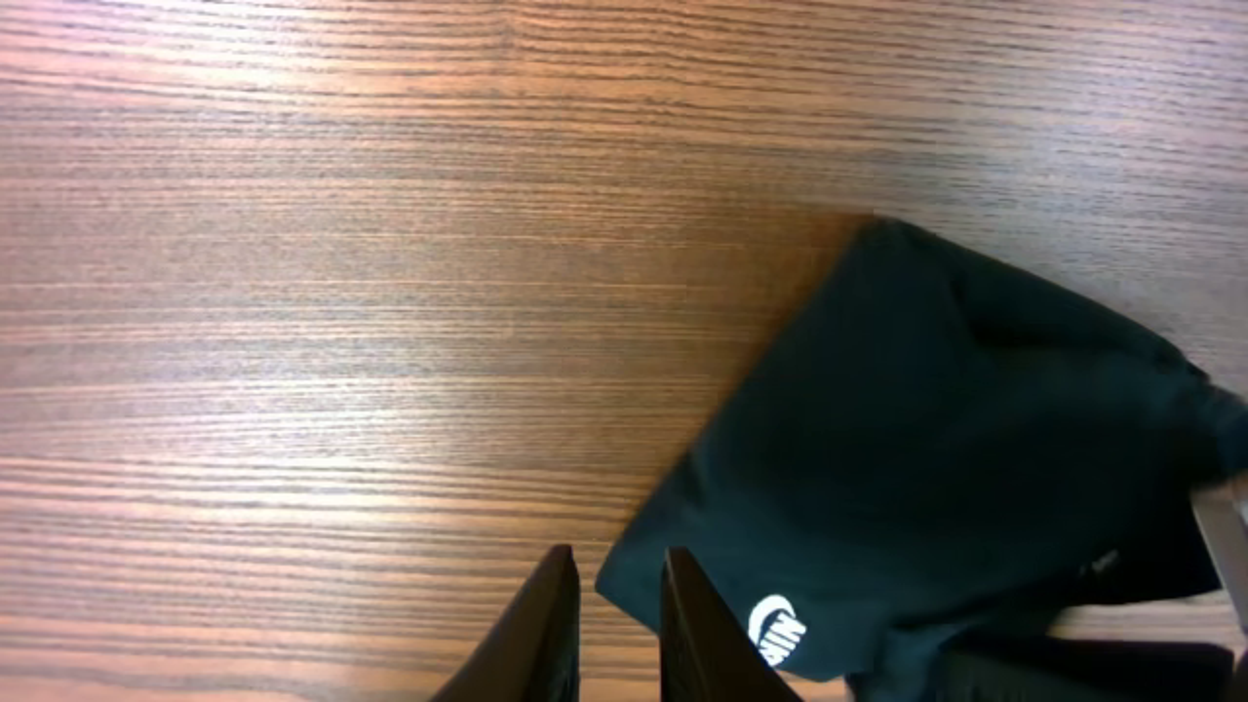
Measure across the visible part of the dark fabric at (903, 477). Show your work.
Real size ~ 15.7 cm
Edge pixels: (726, 405), (1188, 594)
Size in pixels = sqrt((1188 - 726)**2 + (594 - 405)**2) = 499 px
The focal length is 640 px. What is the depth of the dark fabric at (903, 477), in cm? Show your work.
Distance = focal length * real size / size in pixels = 640 * 15.7 / 499 = 20.1 cm
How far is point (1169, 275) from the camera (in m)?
0.214
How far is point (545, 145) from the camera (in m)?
0.182
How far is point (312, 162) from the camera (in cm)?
18.0
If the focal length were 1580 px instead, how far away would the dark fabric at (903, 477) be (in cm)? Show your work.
Distance = focal length * real size / size in pixels = 1580 * 15.7 / 499 = 49.7 cm
